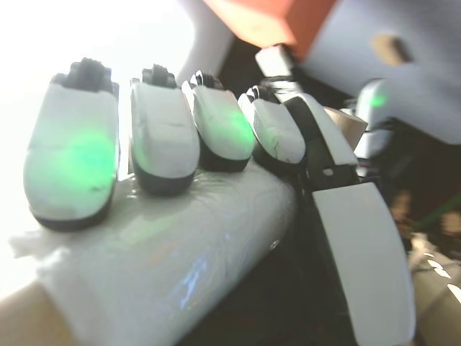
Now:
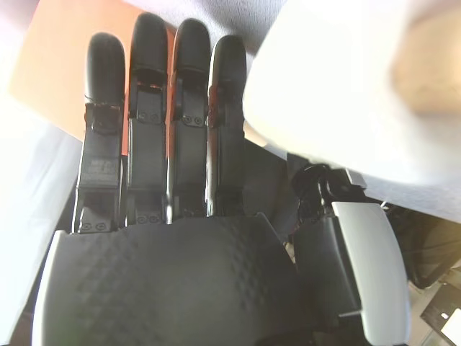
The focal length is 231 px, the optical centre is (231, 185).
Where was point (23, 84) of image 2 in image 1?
out of view
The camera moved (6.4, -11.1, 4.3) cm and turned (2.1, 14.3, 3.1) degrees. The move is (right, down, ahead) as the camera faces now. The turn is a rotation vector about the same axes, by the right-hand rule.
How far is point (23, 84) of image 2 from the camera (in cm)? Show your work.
Same point in image 1: out of view, so can't triangulate
Estimated depth ≈ 15.2 cm
